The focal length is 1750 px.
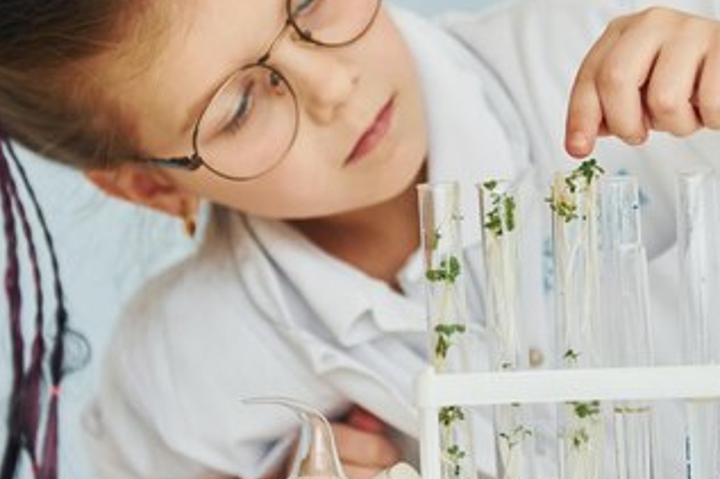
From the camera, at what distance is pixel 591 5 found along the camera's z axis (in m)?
1.56

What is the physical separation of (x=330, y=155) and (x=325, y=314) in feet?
0.57

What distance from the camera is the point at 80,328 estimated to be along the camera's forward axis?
1.88m

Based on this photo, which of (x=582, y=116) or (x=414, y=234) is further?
(x=414, y=234)

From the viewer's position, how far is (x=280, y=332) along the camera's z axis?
5.03 ft

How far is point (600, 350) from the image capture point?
35.9 inches

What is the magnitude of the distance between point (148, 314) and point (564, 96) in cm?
43

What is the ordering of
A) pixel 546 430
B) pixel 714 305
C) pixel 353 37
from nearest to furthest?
pixel 714 305, pixel 546 430, pixel 353 37

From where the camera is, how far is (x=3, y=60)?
1433 millimetres

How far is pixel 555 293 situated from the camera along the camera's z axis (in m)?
0.92

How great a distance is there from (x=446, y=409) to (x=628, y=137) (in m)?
0.19

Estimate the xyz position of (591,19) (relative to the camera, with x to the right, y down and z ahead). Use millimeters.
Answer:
(207, -197, 1550)

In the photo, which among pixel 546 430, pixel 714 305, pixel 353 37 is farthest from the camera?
pixel 353 37

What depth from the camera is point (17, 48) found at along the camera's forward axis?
1.41m

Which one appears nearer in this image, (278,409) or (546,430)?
(546,430)

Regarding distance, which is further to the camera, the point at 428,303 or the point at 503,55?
the point at 503,55

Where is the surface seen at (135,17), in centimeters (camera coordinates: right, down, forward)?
(-17, -17, 134)

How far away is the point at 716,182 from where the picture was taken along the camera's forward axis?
3.01 feet

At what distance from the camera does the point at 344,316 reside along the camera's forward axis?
147 centimetres

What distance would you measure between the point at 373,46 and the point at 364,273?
0.78 ft

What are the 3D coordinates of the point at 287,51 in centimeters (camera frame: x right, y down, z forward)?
(-5, -14, 130)

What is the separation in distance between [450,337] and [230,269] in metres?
0.68

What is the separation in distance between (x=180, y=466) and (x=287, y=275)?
0.20m
